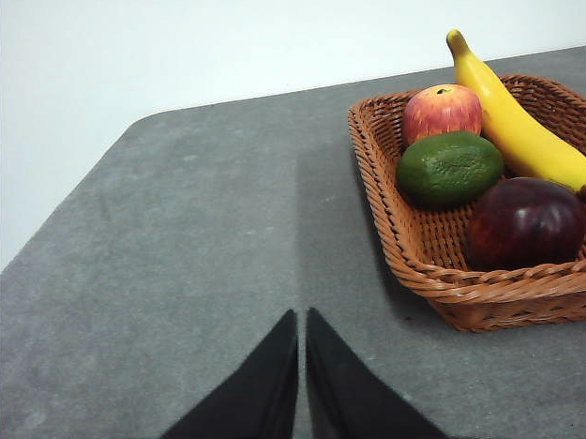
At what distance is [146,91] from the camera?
0.70 meters

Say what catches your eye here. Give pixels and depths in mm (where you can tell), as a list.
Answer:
- brown wicker basket (422,261)
- red-yellow apple (441,110): 353 mm
- banana (516,125): 349 mm
- dark green oval fruit (450,166): 310 mm
- plum (525,223): 233 mm

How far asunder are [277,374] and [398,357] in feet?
0.58

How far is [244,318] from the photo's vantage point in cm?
29.0

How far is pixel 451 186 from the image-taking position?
1.021ft

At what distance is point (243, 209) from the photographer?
41.1cm

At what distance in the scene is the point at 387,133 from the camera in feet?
1.40

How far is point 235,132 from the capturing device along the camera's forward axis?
1.957 feet

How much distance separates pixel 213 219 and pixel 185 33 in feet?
1.28

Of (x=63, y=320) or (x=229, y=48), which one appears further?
(x=229, y=48)

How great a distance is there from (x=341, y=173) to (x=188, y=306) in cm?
21.3

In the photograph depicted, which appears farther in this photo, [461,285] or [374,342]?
[374,342]

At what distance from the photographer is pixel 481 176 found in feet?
1.03

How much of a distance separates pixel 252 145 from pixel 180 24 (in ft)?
0.84

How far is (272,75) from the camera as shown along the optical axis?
688 mm

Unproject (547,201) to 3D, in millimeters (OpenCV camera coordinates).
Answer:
(141, -10, 235)

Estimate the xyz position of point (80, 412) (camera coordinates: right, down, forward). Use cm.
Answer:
(-12.3, 11.1, 25.0)

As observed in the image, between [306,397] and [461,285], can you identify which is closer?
[461,285]
